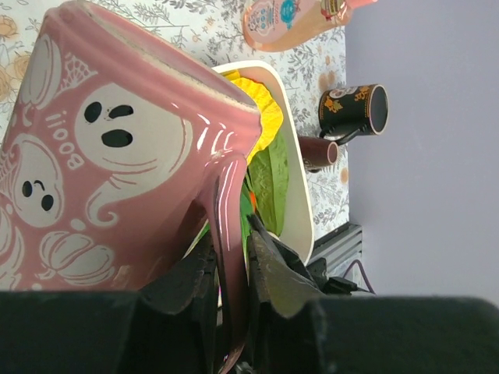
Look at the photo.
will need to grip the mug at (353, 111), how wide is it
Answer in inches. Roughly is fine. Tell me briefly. Edge to edge, the mug at (353, 111) spans 6 inches.
